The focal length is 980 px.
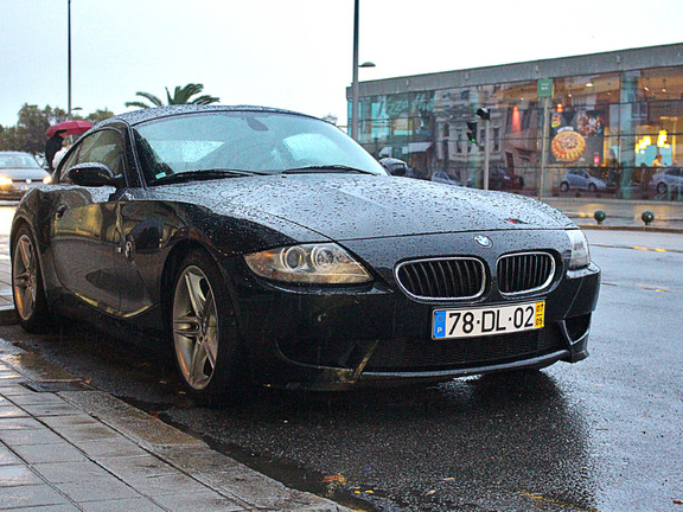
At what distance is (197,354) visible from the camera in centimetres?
447

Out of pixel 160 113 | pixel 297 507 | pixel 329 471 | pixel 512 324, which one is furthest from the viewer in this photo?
pixel 160 113

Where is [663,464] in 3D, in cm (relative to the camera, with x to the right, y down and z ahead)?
(120, 78, 364)

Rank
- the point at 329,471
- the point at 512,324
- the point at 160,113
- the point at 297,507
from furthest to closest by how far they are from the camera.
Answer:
the point at 160,113
the point at 512,324
the point at 329,471
the point at 297,507

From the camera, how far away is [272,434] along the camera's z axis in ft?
13.3

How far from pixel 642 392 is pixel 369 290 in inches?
67.4

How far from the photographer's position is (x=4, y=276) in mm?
8617

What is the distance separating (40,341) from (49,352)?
1.23 feet

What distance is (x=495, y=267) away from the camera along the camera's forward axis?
4.19 meters

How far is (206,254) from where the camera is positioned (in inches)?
169

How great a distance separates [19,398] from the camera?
4.27 meters

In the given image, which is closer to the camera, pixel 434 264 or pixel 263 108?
pixel 434 264

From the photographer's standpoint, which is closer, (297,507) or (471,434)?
(297,507)

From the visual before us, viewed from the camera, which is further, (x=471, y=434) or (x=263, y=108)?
(x=263, y=108)

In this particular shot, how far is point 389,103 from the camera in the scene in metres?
57.7

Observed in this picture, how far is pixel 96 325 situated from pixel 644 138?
4258cm

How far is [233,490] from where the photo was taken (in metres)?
3.08

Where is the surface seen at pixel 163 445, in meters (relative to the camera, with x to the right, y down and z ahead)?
(-0.67, 0.70, 3.64)

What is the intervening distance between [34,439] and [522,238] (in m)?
2.24

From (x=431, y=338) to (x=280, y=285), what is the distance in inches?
26.1

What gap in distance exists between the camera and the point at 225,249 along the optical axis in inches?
164

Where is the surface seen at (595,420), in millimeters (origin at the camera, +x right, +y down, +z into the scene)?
(1118, 722, 4294)

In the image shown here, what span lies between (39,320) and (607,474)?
409cm
